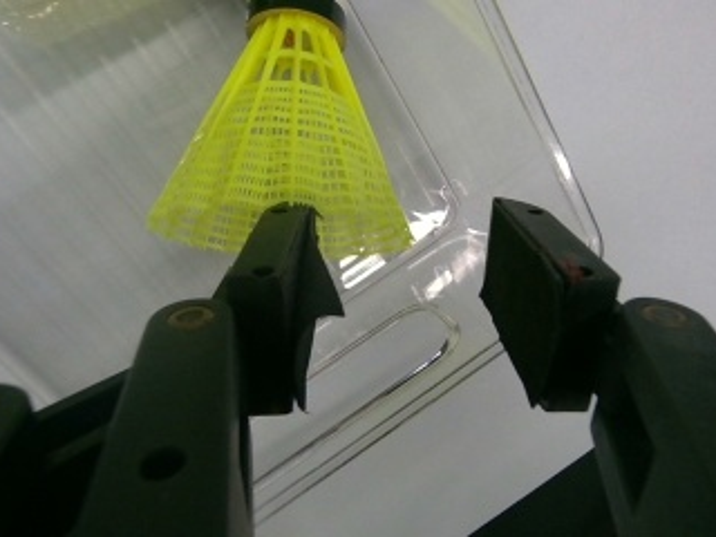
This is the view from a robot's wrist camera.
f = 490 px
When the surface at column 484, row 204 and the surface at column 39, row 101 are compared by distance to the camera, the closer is the surface at column 39, row 101.
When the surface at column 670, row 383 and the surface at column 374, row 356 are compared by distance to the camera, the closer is the surface at column 670, row 383.
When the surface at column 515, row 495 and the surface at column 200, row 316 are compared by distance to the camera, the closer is the surface at column 200, row 316.
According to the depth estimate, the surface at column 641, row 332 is 7 cm from the camera.
